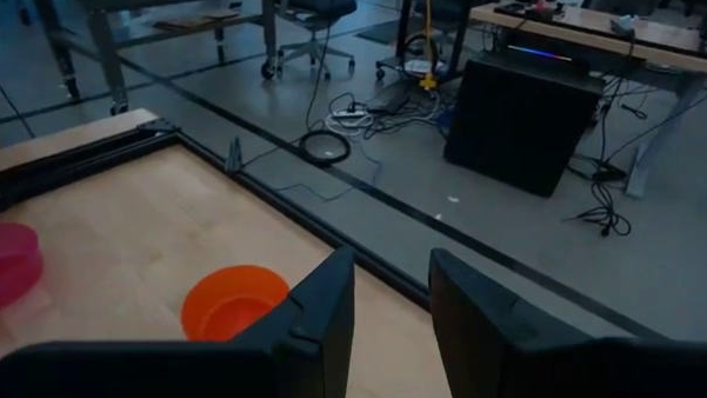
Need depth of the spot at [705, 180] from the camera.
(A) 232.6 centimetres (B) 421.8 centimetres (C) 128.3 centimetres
(A) 232.6 centimetres

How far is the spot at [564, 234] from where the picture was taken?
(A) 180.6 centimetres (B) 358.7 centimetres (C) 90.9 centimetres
(A) 180.6 centimetres

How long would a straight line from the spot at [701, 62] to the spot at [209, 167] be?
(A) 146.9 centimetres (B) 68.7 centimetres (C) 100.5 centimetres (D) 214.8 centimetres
(D) 214.8 centimetres

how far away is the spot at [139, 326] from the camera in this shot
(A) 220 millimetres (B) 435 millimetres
(B) 435 millimetres

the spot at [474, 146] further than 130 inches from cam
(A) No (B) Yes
(A) No

